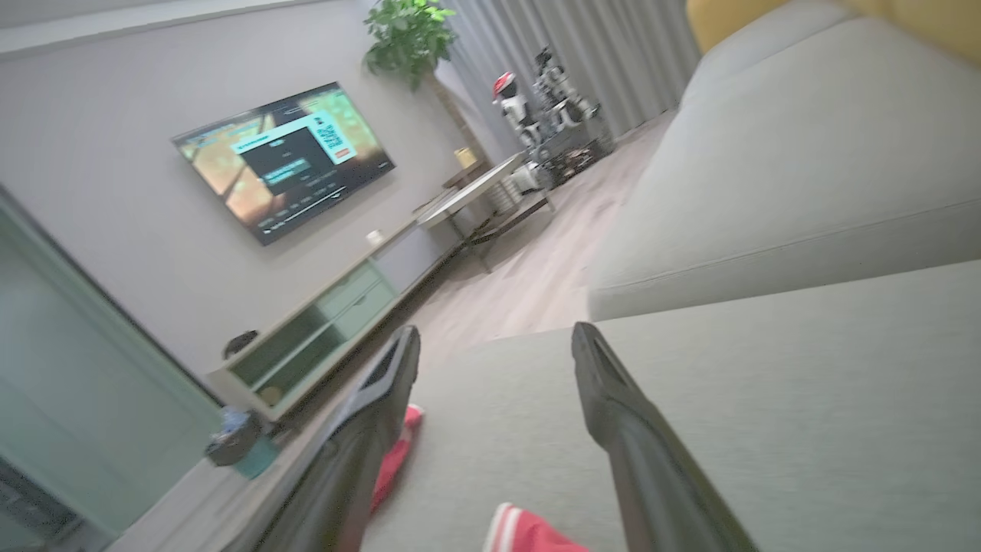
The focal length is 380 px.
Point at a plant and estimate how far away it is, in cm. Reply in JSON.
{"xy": [410, 31], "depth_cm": 296.2}
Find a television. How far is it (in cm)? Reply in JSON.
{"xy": [284, 158], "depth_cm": 239.1}
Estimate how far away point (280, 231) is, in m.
2.308
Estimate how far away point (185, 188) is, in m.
2.065
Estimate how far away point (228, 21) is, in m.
2.366
